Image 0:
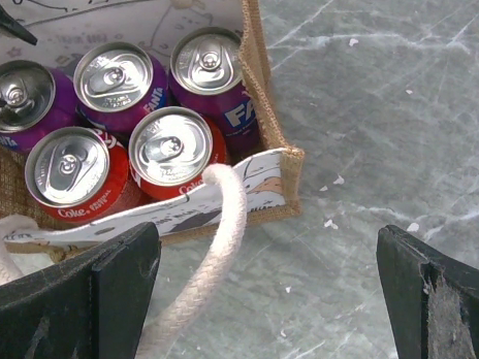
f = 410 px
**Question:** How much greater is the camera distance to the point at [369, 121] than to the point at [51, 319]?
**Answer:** about 29.7 centimetres

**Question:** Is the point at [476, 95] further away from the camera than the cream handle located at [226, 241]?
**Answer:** yes

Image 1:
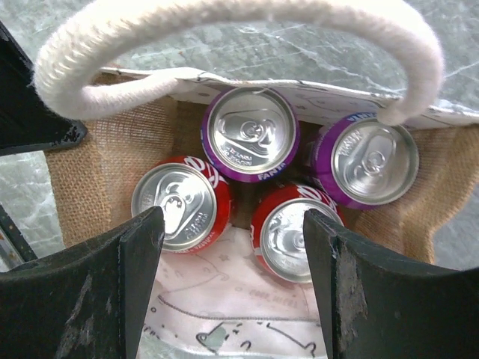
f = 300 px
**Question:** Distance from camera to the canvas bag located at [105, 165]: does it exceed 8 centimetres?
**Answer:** yes

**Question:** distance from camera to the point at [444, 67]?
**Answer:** about 29.7 centimetres

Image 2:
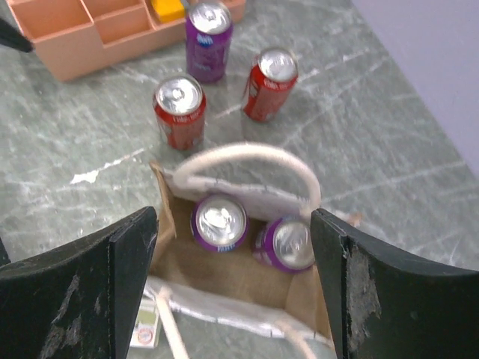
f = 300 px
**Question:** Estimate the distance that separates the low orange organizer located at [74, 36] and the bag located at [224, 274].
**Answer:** about 37.7 centimetres

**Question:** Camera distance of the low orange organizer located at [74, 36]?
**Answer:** about 38.5 centimetres

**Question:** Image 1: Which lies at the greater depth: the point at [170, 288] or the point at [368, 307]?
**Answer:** the point at [170, 288]

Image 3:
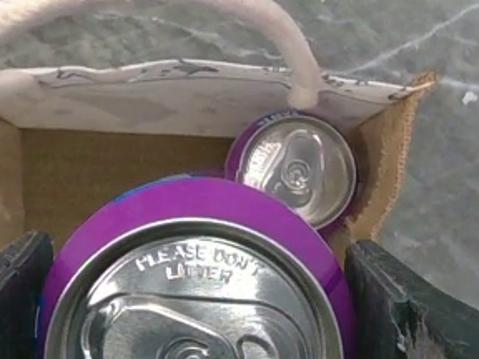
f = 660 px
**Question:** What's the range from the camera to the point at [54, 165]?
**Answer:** about 40.5 centimetres

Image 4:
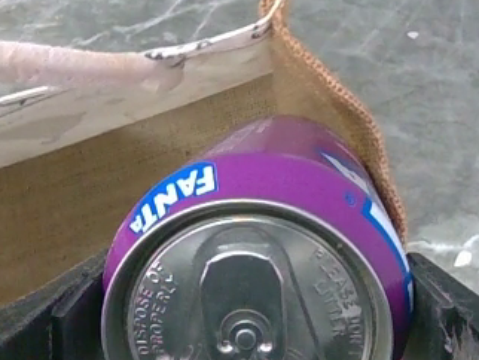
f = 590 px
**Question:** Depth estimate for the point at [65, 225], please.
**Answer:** about 33.9 centimetres

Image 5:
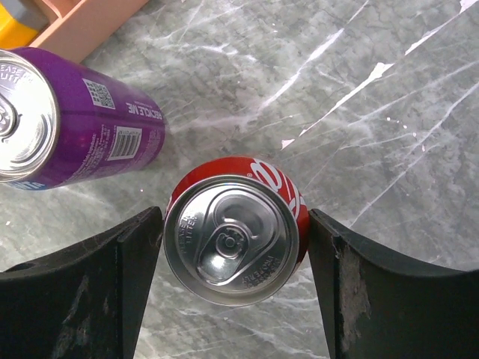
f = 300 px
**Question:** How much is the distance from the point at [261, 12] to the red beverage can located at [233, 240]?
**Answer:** about 17.6 centimetres

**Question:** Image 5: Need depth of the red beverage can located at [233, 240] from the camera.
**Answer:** about 11.5 centimetres

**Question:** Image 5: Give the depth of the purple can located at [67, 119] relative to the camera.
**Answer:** about 12.2 centimetres

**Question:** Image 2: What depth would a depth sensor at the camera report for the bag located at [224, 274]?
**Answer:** about 41.1 centimetres

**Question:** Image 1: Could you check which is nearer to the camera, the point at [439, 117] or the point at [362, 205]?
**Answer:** the point at [439, 117]

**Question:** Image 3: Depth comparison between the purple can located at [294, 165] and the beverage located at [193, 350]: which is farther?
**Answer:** the purple can

